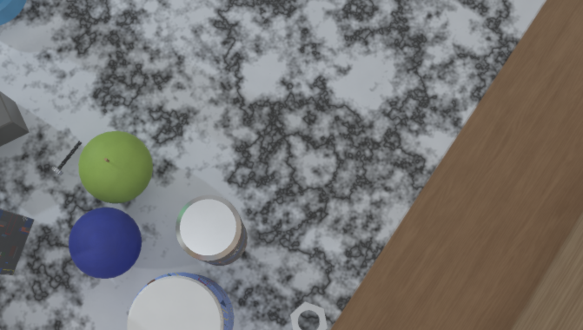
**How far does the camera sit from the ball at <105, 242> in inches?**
25 inches

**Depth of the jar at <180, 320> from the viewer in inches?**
23 inches

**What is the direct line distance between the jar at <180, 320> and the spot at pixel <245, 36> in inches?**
12 inches

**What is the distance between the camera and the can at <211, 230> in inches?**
22 inches

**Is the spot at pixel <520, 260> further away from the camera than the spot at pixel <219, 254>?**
yes

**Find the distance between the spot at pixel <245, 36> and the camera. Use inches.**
29 inches

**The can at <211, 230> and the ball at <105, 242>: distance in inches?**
5 inches

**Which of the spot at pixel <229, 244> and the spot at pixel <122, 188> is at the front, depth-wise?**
the spot at pixel <229, 244>

